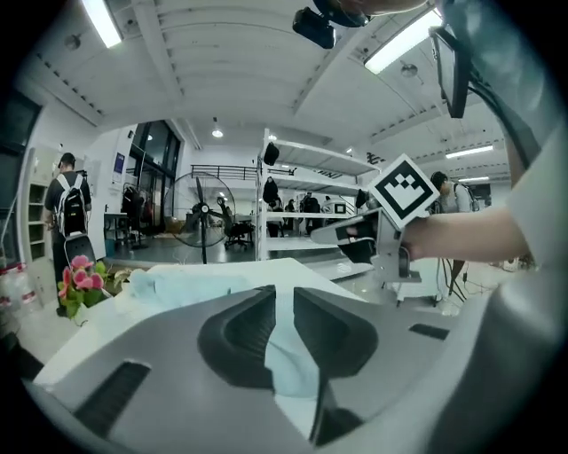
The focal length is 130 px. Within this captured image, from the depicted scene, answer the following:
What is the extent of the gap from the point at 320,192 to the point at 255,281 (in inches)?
81.82

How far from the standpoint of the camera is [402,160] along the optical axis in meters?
0.117

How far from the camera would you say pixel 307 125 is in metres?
2.070

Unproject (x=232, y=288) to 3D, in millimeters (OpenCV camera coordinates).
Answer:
(-163, 207, 387)

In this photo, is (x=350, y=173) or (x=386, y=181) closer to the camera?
(x=386, y=181)

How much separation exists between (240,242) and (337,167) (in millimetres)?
2392

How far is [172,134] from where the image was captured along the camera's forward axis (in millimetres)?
3948

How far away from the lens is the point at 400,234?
12.6 cm

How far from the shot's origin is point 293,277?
486 millimetres

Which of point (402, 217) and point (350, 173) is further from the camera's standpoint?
point (350, 173)

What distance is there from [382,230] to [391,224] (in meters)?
0.014

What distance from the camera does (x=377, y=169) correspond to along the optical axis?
6.198 ft

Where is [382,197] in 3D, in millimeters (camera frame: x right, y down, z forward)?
(115, -31, 134)

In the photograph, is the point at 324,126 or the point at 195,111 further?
the point at 324,126

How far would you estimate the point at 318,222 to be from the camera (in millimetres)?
2987

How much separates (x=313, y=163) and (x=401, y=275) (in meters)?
2.149

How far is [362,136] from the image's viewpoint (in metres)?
2.406

